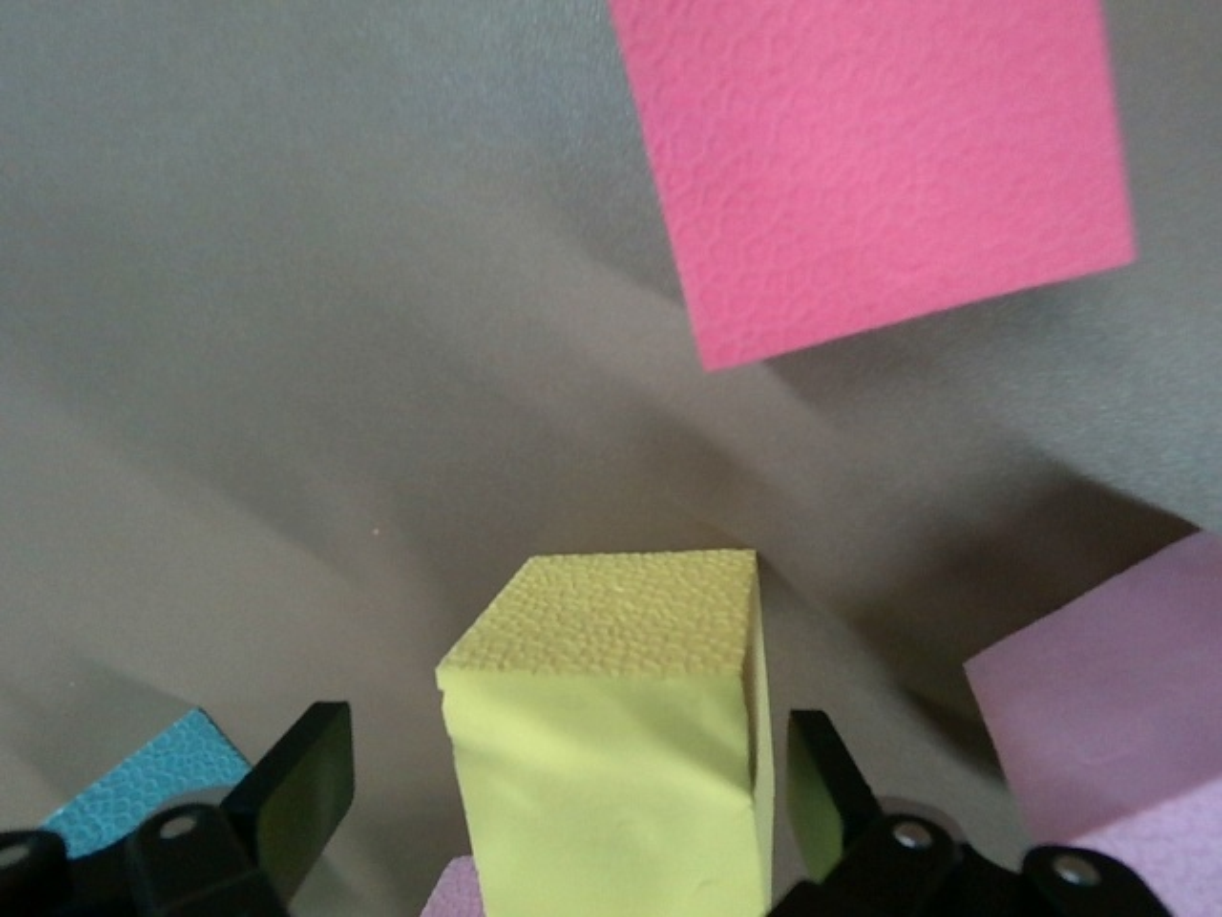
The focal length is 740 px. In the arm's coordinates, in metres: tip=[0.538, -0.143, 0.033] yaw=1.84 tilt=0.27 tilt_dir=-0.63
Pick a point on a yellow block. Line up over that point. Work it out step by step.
Yellow block: pixel (604, 707)
Going straight down, the gripper lands at: (570, 746)
Gap right in the image ≈ 0.013 m
Gap up in the image ≈ 0.023 m
Image right, in the arm's axes = (cos(yaw), sin(yaw)) = (cos(1.84), sin(1.84)) = (-0.266, 0.964)
Image up, in the arm's axes = (-sin(yaw), cos(yaw)) = (-0.964, -0.266)
Move = gap right · image right + gap up · image up = 0.013 · (-0.266, 0.964) + 0.023 · (-0.964, -0.266) = (-0.026, 0.006) m
Goal = tip + move = (0.538, -0.143) + (-0.026, 0.006) = (0.512, -0.137) m
Length of the move = √((-0.026)² + 0.006²) = 0.027 m
Lined up before the move (within 0.02 m)? 0.027 ≥ 0.02, so no
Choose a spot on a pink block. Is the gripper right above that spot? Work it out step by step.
Pink block: pixel (871, 163)
Going straight down, the gripper lands at: (570, 746)
Gap right in the image ≈ 0.054 m
Gap up in the image ≈ 0.116 m
Image right, in the arm's axes = (cos(yaw), sin(yaw)) = (cos(1.84), sin(1.84)) = (-0.266, 0.964)
Image up, in the arm's axes = (-sin(yaw), cos(yaw)) = (-0.964, -0.266)
Move = gap right · image right + gap up · image up = 0.054 · (-0.266, 0.964) + 0.116 · (-0.964, -0.266) = (-0.126, 0.021) m
Goal = tip + move = (0.538, -0.143) + (-0.126, 0.021) = (0.412, -0.122) m
Length of the move = √((-0.126)² + 0.021²) = 0.128 m
Lined up (within 0.02 m)? 0.128 ≥ 0.02, so no
